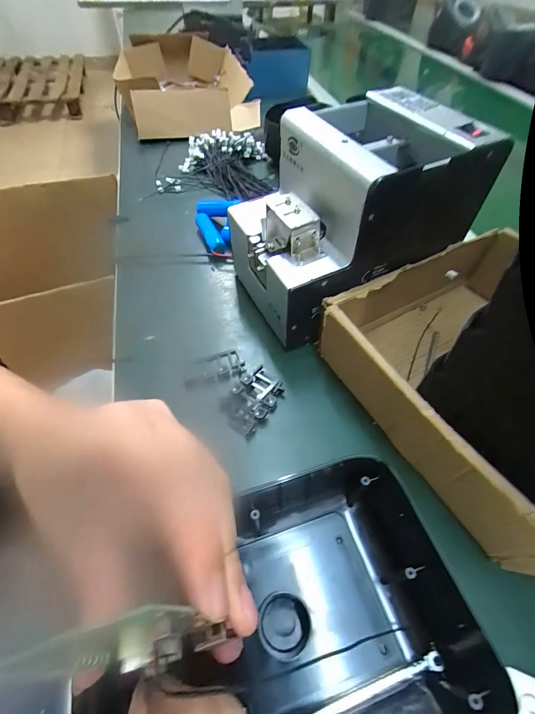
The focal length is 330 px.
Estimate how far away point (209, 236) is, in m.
0.383
